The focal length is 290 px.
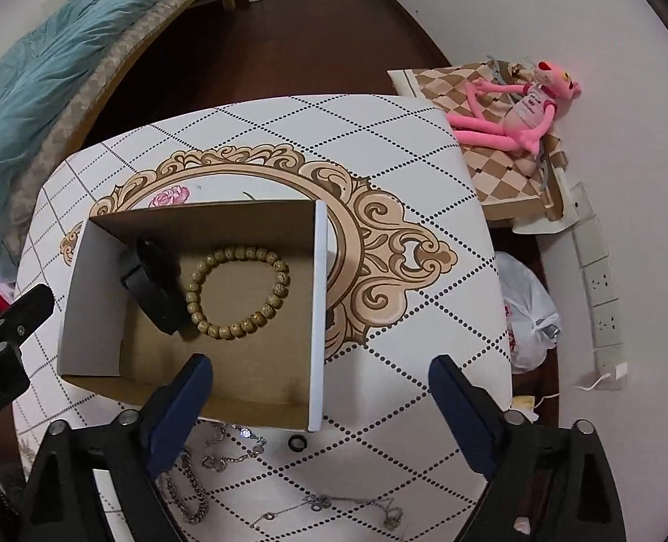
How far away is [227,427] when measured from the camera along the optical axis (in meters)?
0.176

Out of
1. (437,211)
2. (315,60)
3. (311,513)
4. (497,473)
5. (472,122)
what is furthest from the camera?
(315,60)

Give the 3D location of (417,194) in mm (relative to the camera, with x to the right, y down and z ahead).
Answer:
(73, -67, 237)

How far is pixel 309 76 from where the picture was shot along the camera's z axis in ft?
3.087

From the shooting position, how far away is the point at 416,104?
0.277 m

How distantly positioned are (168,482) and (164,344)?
0.396 ft

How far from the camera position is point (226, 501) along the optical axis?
0.155 m

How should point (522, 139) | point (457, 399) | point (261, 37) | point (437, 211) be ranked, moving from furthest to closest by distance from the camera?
point (261, 37), point (522, 139), point (437, 211), point (457, 399)

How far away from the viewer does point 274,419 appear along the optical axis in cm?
13.1

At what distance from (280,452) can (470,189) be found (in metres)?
0.274

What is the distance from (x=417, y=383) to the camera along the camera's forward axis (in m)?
0.189

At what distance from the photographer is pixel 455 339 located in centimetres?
19.9

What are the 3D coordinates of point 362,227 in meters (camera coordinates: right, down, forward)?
(0.023, -0.034, 0.226)

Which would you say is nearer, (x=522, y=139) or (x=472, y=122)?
(x=522, y=139)

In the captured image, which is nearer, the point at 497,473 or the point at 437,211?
the point at 497,473

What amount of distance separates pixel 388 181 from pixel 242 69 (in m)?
1.161

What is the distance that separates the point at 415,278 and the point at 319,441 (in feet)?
0.458

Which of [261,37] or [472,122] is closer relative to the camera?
[472,122]

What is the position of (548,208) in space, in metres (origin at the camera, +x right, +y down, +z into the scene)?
(0.487, -0.144, 0.502)

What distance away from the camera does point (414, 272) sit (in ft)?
0.704

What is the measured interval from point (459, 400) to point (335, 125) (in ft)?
0.864

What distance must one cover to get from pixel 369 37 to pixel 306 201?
4.840 ft

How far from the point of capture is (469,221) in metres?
0.229
